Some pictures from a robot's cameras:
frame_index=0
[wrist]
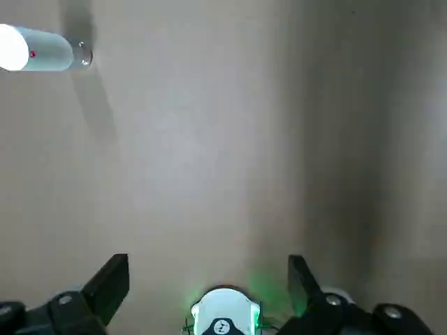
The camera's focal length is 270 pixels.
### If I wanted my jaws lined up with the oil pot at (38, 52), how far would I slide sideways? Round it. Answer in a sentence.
Measured sideways from the fingers, the position of the oil pot at (38, 52) is 27cm left.

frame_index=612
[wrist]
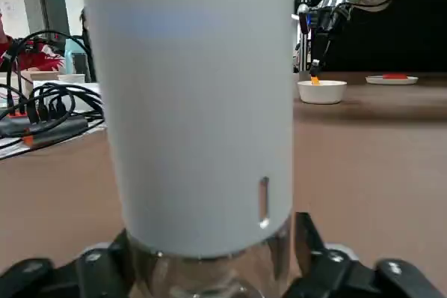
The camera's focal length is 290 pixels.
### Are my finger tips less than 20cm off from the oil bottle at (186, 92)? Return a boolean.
True

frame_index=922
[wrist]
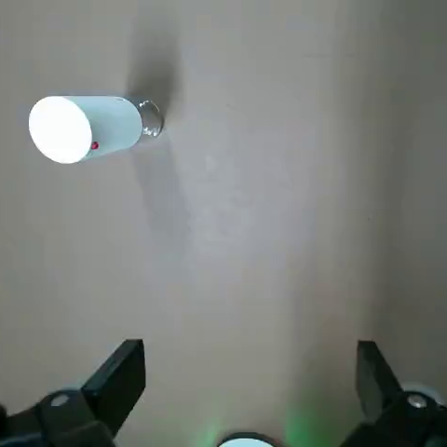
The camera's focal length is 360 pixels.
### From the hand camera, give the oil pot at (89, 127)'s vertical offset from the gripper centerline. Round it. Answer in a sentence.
Seen from the wrist camera, the oil pot at (89, 127) sits off the gripper axis vertically, at 12cm up.

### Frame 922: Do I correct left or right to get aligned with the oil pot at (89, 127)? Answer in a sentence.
To reach the oil pot at (89, 127), the hand has to go left.

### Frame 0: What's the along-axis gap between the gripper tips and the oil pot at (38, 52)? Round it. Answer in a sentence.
Moving straight along its axis, the tool tip reaches the level of the oil pot at (38, 52) after 26cm.

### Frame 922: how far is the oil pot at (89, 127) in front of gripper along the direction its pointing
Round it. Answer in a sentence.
The approach depth from the fingertips to the oil pot at (89, 127) is about 18cm.

